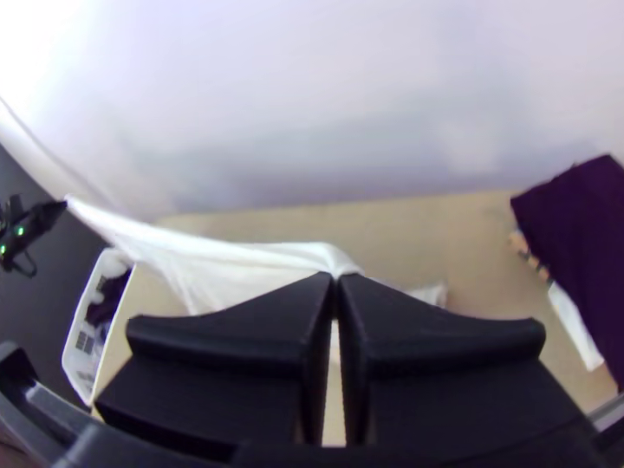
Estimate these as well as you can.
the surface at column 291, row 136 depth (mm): 545
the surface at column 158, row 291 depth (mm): 671
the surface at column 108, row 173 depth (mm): 847
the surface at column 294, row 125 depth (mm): 519
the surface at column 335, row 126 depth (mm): 500
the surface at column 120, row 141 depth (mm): 678
